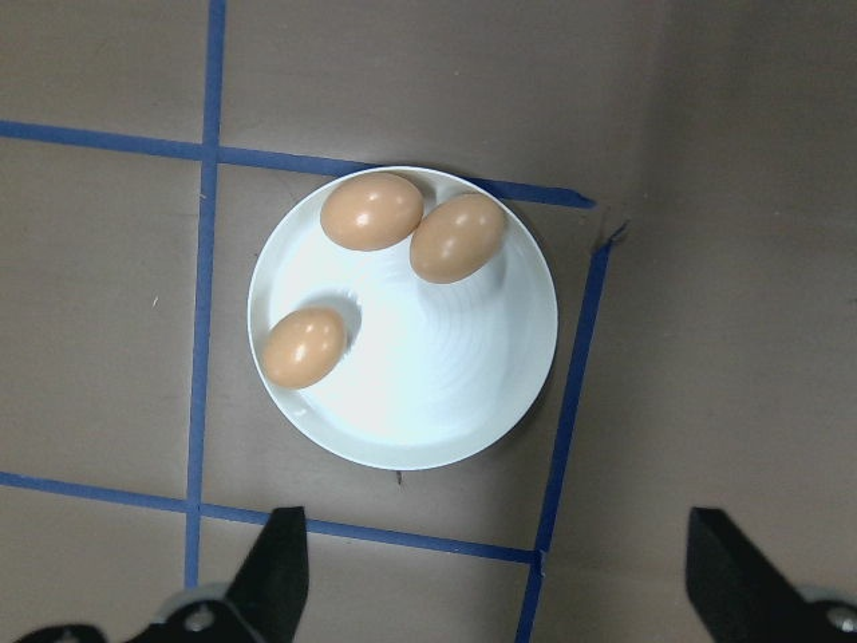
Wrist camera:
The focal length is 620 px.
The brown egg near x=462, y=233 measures 4.0cm across.
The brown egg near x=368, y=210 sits 33.0cm from the camera.
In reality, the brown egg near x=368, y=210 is 5.4cm wide.
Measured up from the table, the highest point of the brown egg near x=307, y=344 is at 3.7cm.
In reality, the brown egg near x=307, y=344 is 4.1cm wide.
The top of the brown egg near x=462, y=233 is 3.9cm above the table.
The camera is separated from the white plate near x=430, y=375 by 38.2cm.
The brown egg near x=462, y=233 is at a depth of 32.8cm.
